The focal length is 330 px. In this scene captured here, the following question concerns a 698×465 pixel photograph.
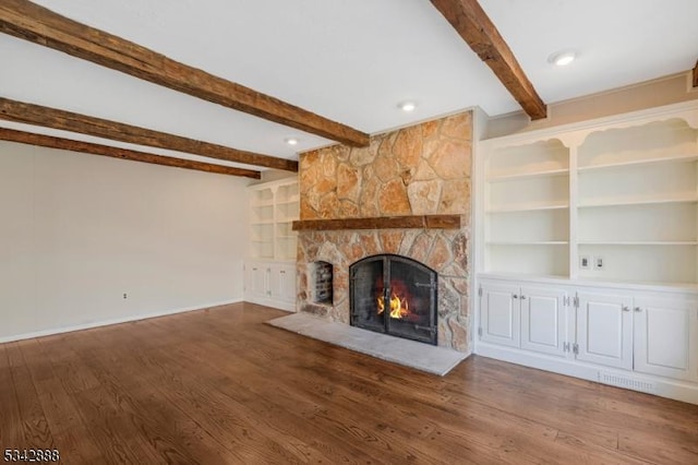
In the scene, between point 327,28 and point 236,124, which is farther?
point 236,124

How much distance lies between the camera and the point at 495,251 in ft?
12.7

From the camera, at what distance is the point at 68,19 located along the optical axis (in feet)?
6.50

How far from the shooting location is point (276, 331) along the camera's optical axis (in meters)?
4.54

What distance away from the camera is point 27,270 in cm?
434

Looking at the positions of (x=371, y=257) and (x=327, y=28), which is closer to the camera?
(x=327, y=28)

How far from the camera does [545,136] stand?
3283 mm

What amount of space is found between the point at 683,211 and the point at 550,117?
1416 millimetres

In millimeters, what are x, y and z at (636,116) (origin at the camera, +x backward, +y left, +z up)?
(-2822, -2476, 1001)

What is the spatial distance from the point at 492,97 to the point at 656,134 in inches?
57.6

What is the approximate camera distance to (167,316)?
5.49 m

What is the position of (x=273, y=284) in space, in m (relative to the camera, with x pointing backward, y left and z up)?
(-6.09, 1.41, -0.96)

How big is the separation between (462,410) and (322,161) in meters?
3.82

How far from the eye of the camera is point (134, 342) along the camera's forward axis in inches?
163

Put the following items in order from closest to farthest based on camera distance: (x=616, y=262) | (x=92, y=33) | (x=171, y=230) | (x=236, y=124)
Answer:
(x=92, y=33)
(x=616, y=262)
(x=236, y=124)
(x=171, y=230)

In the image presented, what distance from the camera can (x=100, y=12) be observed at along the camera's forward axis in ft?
6.33

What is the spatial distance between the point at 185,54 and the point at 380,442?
302 cm

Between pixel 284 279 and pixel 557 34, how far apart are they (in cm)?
499

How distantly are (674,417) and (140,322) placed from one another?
20.5 ft

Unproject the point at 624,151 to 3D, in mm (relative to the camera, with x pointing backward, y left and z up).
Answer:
(-3109, -2614, 771)

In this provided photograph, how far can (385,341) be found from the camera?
13.0ft

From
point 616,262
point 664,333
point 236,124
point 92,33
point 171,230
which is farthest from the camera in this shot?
point 171,230

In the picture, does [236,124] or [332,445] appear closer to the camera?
[332,445]
